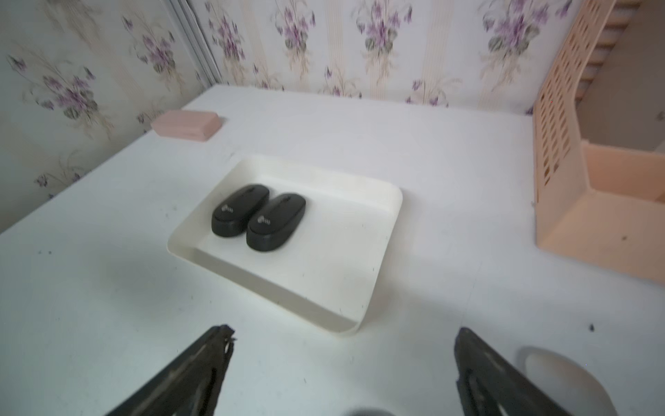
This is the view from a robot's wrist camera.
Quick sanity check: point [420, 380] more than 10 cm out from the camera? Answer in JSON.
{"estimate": true}

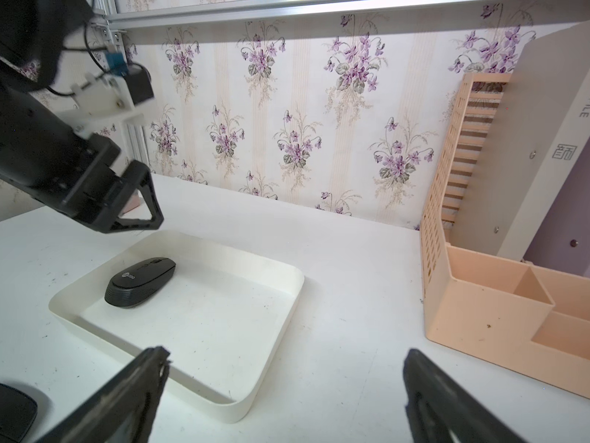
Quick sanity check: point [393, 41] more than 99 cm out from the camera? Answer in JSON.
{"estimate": false}

